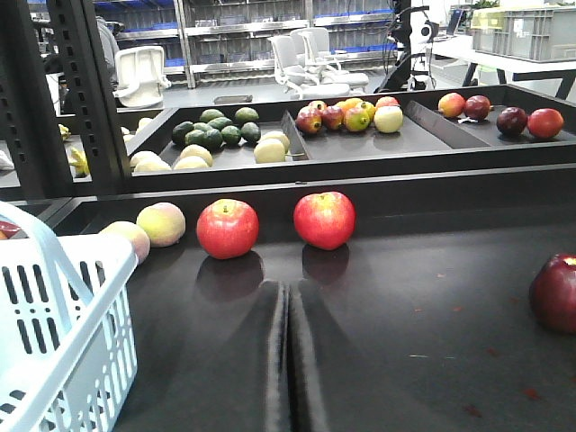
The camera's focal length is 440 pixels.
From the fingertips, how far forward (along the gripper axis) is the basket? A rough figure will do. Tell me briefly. Approx. 173 mm.
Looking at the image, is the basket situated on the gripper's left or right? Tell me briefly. Left, I think.
